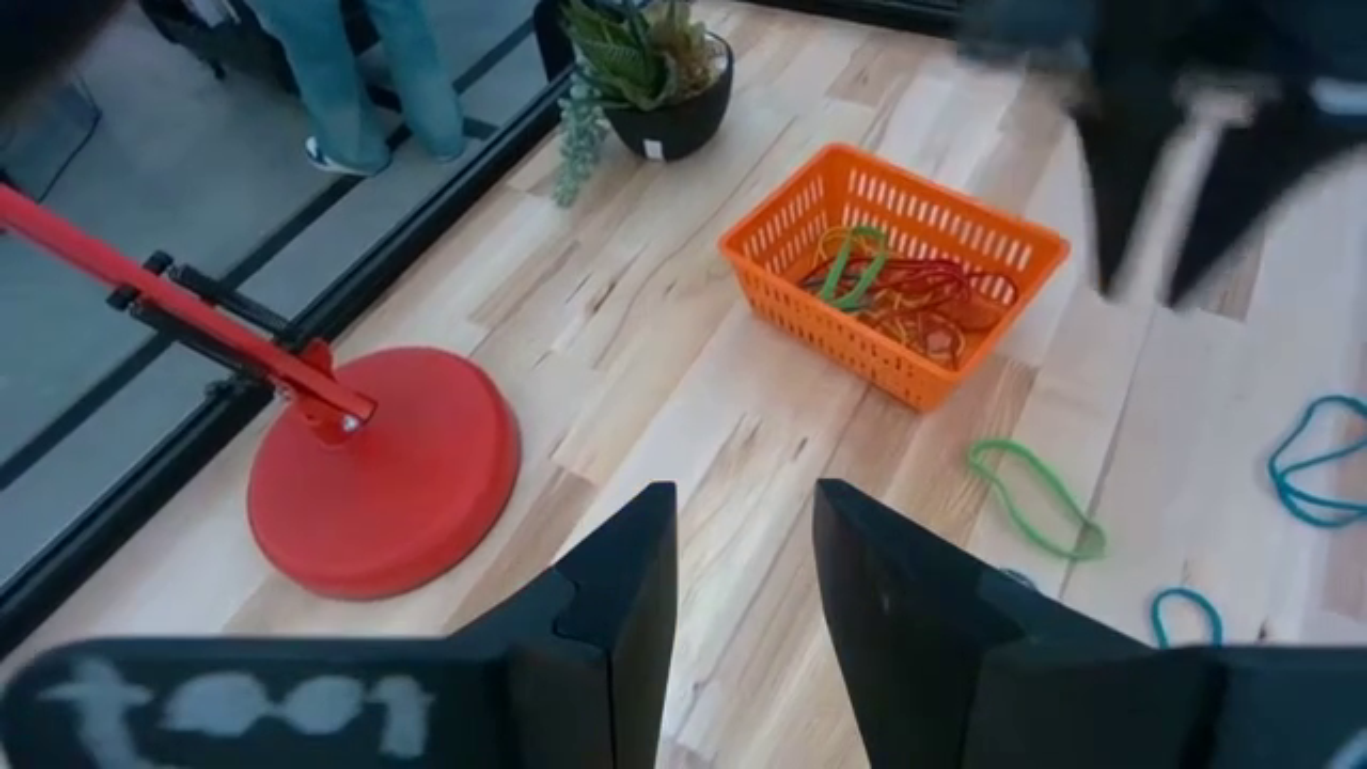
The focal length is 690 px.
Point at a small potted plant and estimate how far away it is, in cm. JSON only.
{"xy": [652, 63], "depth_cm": 44.9}
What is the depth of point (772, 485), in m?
0.36
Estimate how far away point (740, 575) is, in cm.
33.7
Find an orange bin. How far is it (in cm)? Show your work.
Pixel: (846, 191)
Edge pixels: (828, 356), (932, 182)
Size in pixels = sqrt((932 - 828)^2 + (356 - 182)^2) = 203 px
Actual size: about 11.5 cm
Distance = focal length * actual size / size in pixels = 690 * 11.5 / 203 = 39.1 cm
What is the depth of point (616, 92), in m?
0.46
